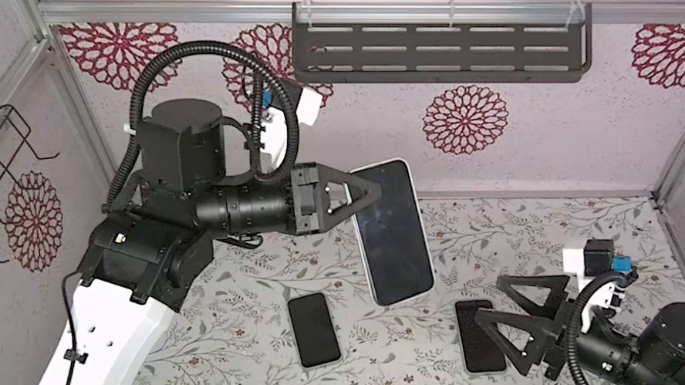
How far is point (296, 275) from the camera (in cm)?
110.5
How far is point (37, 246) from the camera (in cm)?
97.8
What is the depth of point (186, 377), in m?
0.970
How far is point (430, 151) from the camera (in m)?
1.203
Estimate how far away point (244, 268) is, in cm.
111.3
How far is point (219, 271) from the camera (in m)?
1.115
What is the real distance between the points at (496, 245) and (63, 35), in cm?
88.2
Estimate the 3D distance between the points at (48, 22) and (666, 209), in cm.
126.6
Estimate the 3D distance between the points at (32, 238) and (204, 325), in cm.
31.8
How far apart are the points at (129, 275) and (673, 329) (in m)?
0.476
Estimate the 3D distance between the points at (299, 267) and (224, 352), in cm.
22.0
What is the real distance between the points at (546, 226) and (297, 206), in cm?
80.5
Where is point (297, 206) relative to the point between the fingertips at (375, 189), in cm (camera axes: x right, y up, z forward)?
-7.1, -2.4, -7.8
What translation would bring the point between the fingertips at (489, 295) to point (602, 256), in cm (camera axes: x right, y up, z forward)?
8.9, 4.6, -10.0
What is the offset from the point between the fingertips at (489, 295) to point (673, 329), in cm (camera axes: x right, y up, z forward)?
14.2, -2.0, -13.1
